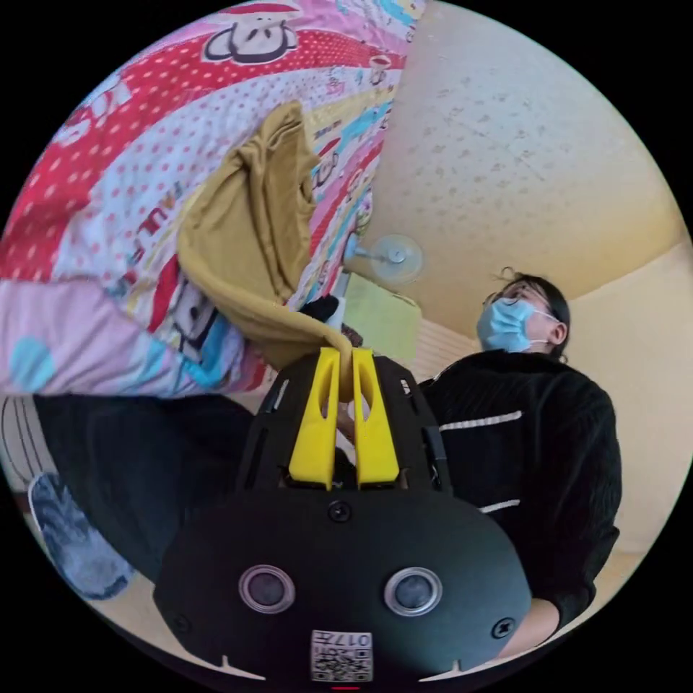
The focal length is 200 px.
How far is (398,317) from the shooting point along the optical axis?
8.233ft

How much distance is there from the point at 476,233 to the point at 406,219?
614mm

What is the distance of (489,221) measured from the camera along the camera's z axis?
3.918 feet

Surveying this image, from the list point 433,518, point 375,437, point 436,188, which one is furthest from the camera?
point 436,188

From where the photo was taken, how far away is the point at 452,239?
1511 mm

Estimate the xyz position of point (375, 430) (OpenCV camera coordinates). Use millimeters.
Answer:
(9, 30, 75)

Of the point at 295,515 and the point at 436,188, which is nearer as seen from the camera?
the point at 295,515

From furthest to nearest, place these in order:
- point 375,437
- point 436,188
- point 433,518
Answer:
1. point 436,188
2. point 375,437
3. point 433,518

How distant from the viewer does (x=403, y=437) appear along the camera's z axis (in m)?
0.073

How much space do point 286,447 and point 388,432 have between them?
0.039 metres

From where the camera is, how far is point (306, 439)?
0.071 m

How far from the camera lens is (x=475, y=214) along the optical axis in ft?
3.924

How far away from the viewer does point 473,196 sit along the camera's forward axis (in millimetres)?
1062

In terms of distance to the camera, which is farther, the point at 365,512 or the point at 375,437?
the point at 375,437

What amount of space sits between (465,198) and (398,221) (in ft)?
1.994

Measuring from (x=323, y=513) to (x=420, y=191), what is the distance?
180.6 cm

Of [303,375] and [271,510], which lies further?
[303,375]

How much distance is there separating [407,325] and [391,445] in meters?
2.593

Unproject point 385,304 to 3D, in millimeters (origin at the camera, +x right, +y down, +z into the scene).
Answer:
(431, -608, 2479)

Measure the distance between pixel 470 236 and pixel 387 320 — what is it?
1350 millimetres

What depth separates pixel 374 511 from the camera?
0.046m

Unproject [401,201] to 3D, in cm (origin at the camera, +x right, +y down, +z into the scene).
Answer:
(39.9, -122.9, 133.7)

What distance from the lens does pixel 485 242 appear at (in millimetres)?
1383
